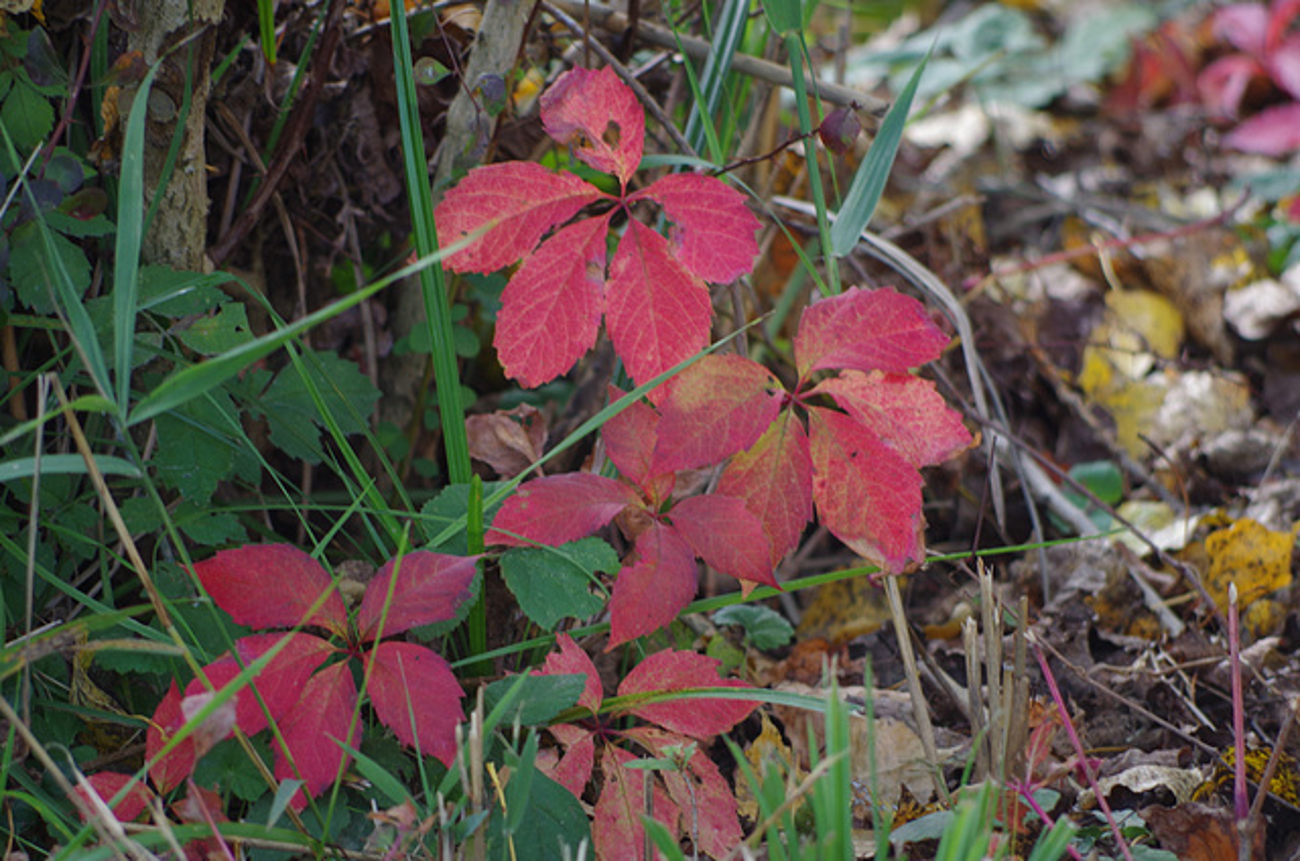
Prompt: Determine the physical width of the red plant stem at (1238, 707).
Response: 4 millimeters.

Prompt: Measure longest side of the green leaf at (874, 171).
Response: 104 millimeters.

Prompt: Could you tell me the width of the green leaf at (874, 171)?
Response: 15 millimeters.

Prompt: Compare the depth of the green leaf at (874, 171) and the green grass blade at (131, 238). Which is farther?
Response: The green leaf.

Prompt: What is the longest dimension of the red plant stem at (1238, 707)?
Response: 100 millimeters.

